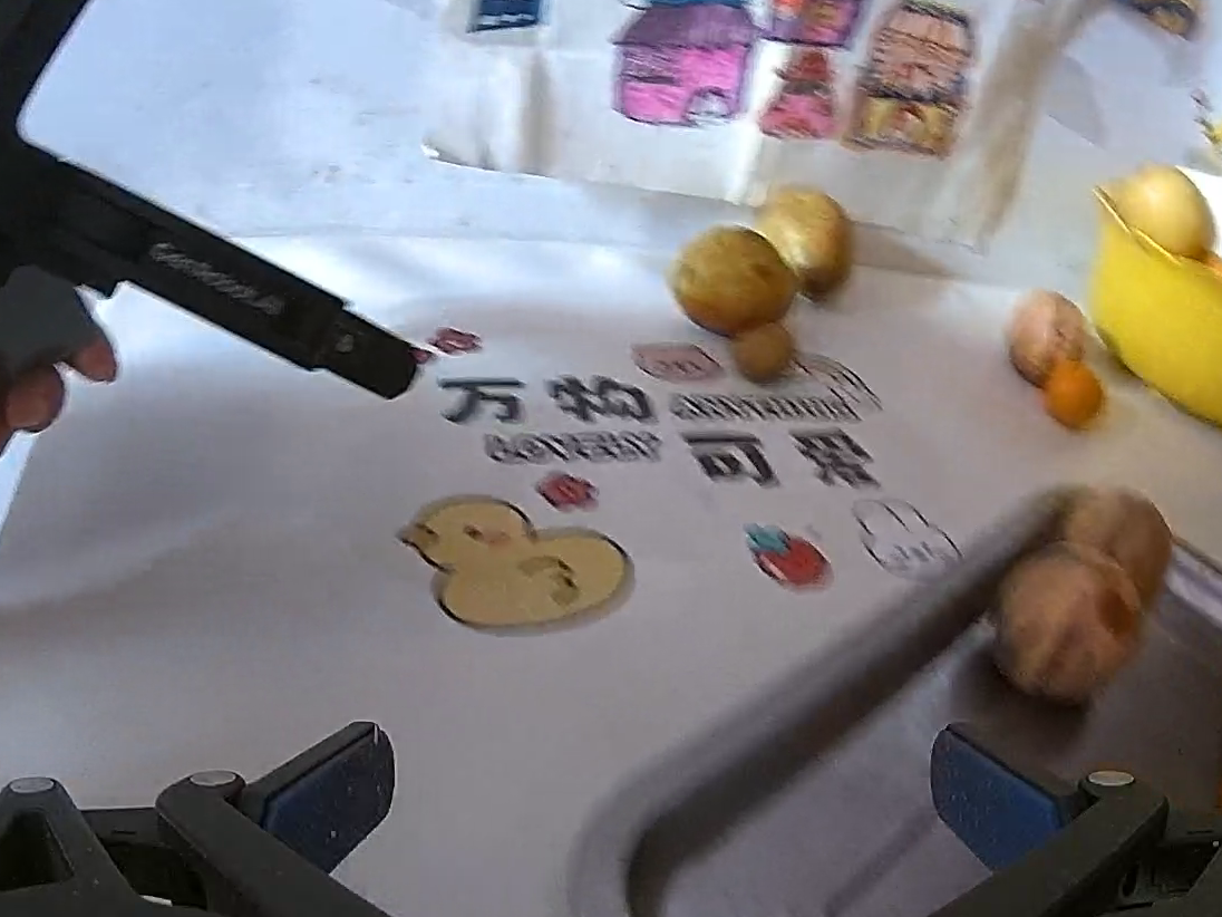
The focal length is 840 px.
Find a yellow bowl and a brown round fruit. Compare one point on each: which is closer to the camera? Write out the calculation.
Yellow bowl: at (1175, 321), depth ≈ 41.5 cm
Brown round fruit: at (729, 281), depth ≈ 36.4 cm
Comparison: 36.4 < 41.5
Closer: brown round fruit
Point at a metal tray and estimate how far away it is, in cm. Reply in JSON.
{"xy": [792, 830], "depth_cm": 20.1}
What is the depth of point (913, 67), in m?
0.420
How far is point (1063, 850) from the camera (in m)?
0.072
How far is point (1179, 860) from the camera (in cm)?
7.3
